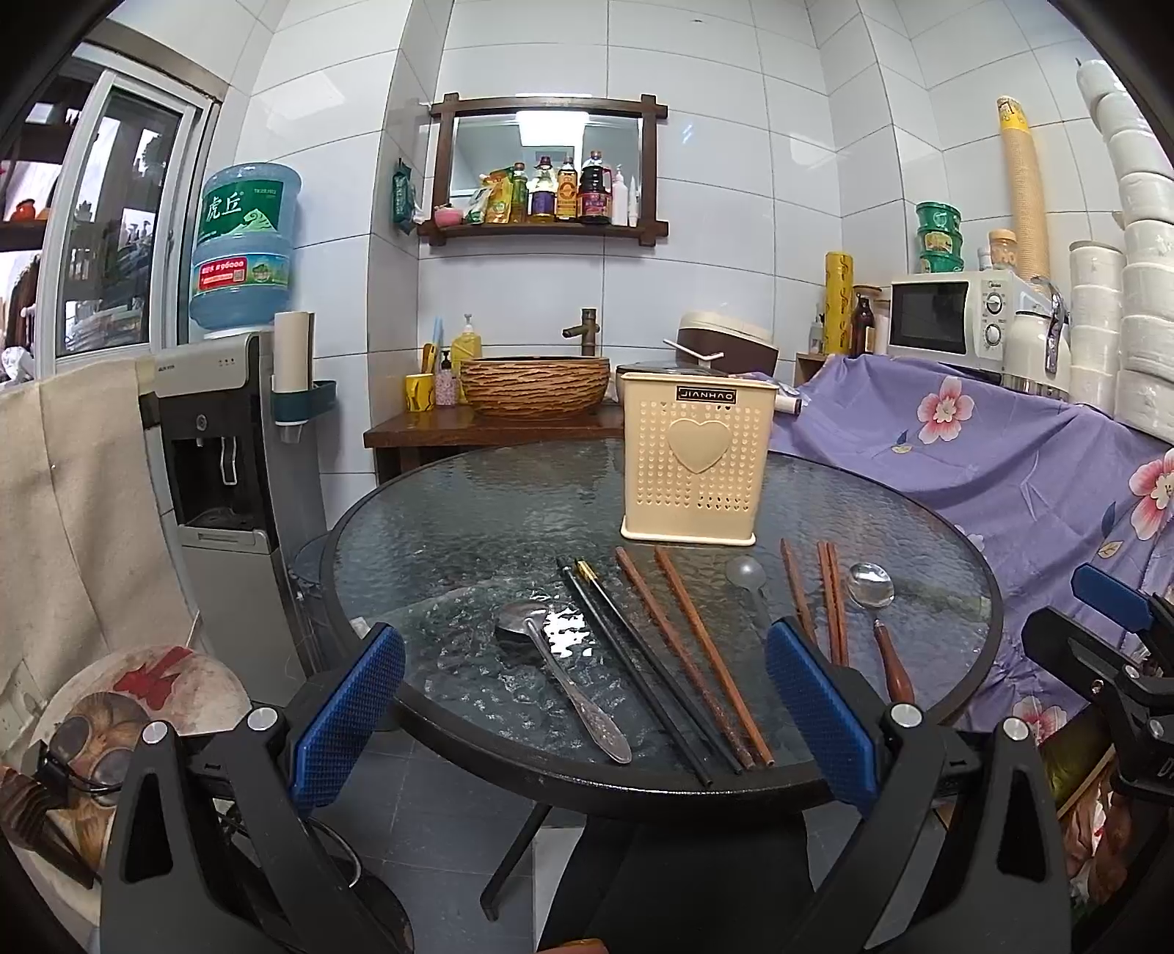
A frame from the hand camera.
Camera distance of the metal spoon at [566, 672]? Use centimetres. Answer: 24.5cm.
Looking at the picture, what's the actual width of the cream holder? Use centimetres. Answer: 13.2cm.
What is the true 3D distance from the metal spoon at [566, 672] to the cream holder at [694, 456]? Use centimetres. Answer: 23.6cm.
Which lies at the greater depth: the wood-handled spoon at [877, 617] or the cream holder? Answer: The cream holder.
